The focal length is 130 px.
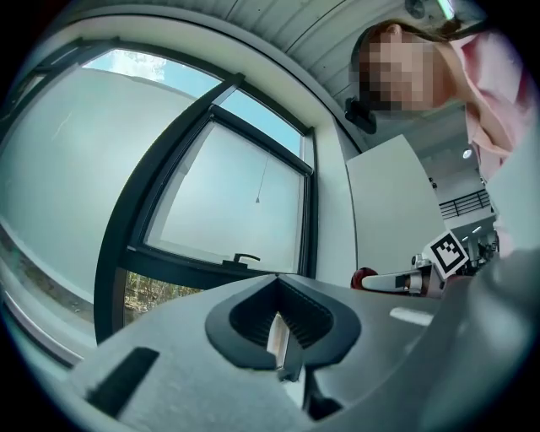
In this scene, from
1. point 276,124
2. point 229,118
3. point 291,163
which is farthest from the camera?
point 276,124

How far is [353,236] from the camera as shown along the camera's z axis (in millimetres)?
592

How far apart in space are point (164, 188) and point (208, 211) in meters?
0.22

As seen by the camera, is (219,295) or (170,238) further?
(170,238)

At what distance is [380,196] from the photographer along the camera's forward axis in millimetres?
535

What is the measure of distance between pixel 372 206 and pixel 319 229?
1.133ft

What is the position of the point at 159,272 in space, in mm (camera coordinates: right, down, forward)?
(-414, 213, 351)

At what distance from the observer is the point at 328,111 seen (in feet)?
3.56

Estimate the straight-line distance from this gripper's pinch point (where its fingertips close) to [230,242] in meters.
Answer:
0.54

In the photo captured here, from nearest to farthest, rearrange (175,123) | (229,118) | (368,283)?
1. (368,283)
2. (175,123)
3. (229,118)

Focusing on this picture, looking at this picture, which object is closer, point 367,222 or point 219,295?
point 219,295

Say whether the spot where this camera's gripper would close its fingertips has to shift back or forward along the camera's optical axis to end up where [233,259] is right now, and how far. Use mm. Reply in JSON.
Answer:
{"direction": "forward", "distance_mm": 469}

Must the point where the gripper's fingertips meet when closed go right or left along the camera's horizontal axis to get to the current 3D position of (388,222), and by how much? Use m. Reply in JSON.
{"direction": "right", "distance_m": 0.530}

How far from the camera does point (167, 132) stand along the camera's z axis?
408 millimetres

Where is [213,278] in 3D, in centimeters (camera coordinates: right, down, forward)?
(-24.1, 26.5, 45.9)

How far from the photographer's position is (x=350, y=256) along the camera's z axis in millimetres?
573

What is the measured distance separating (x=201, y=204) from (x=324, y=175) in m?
0.84

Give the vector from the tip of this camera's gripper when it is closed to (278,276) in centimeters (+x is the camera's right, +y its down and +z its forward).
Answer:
(-0.3, -0.1, -1.0)

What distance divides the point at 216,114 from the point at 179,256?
0.77 m

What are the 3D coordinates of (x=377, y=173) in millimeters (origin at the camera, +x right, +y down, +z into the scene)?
(574, -224, 568)

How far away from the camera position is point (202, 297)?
66 mm

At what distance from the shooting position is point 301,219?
2.746ft

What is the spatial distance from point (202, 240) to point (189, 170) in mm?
347

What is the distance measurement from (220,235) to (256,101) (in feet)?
4.23

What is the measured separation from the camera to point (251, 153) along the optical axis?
78.3cm

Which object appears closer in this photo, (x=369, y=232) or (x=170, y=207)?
(x=170, y=207)

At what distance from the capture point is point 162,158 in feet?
1.28
